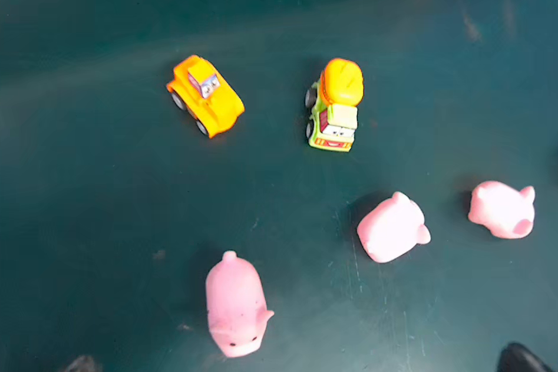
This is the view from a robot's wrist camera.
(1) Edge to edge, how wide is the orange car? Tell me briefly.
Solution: Somewhere near 1.1 inches.
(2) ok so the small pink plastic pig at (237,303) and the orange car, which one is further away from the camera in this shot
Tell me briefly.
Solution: The orange car.
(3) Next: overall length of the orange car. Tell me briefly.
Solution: Roughly 1.9 inches at its longest.
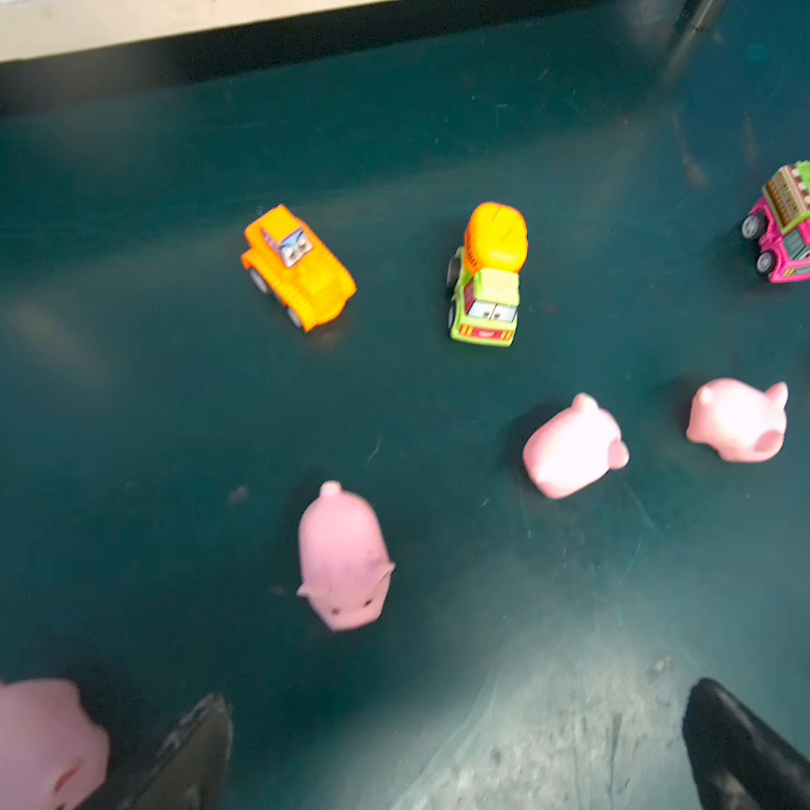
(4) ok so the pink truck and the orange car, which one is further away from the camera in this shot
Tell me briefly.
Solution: The pink truck.
